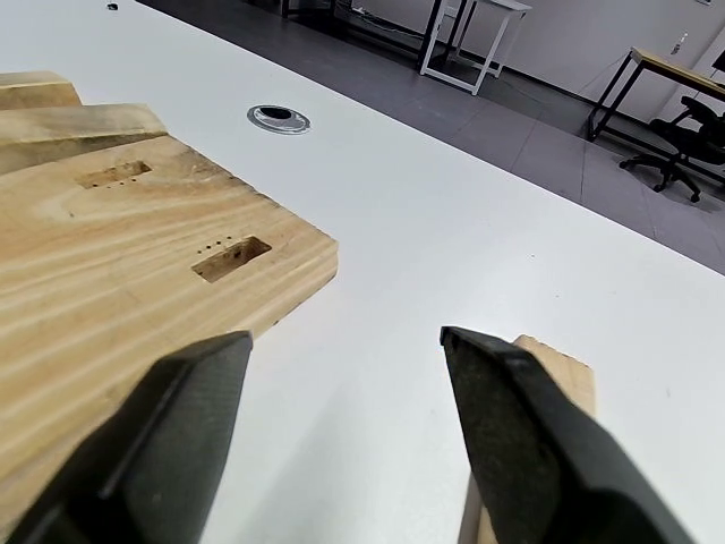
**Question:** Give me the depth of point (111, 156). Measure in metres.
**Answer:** Approximately 0.197 m.

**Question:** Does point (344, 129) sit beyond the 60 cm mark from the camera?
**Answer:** nope

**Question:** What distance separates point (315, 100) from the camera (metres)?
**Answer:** About 0.389 m.

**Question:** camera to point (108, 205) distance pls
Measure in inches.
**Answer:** Estimated at 6.8 in.

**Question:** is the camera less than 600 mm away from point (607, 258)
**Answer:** yep

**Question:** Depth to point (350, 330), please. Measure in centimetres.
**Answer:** That's 19.7 cm.

